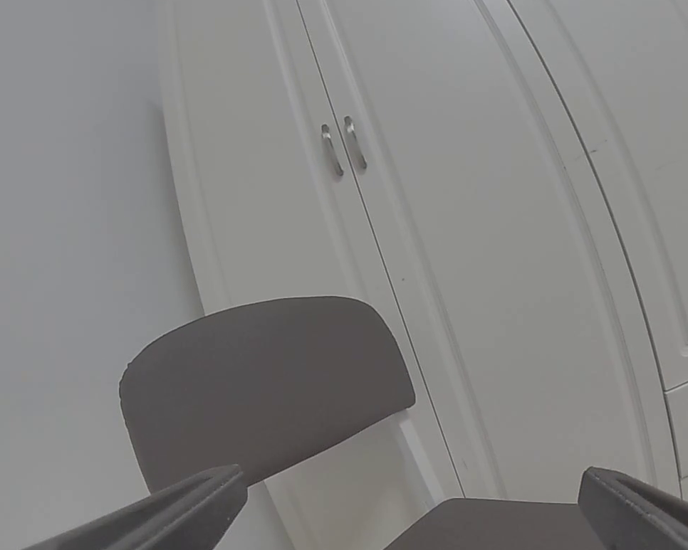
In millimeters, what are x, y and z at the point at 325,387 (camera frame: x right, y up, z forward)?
(-27, -146, 472)

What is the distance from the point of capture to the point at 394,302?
2.076 feet

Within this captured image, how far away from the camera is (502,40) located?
57.8 centimetres

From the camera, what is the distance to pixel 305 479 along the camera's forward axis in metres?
0.679

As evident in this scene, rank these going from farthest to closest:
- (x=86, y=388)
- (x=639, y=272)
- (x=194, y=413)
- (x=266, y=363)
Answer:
(x=86, y=388) → (x=639, y=272) → (x=266, y=363) → (x=194, y=413)

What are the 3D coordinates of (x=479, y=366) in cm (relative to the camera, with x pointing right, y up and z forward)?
(22.5, -15.5, 58.0)

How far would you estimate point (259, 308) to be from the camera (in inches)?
18.88

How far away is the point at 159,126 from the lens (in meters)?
1.159

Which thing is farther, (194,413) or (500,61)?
(500,61)

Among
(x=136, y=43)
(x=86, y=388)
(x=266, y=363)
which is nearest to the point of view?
(x=266, y=363)

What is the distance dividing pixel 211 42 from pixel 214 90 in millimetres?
145

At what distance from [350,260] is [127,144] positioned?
2.692 feet

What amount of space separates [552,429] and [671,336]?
0.267 metres

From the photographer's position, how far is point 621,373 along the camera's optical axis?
495mm

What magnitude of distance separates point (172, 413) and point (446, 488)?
49.0 centimetres

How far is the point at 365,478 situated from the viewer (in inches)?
25.05

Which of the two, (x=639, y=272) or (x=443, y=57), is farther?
(x=443, y=57)

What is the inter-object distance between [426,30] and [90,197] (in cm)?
85.3

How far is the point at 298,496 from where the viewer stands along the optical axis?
0.684 meters

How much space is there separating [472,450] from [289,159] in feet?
2.105

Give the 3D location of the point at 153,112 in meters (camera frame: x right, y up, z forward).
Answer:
(-0.658, 0.549, 1.159)

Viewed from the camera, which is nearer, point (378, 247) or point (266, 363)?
point (266, 363)

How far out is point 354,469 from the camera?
64.4 cm
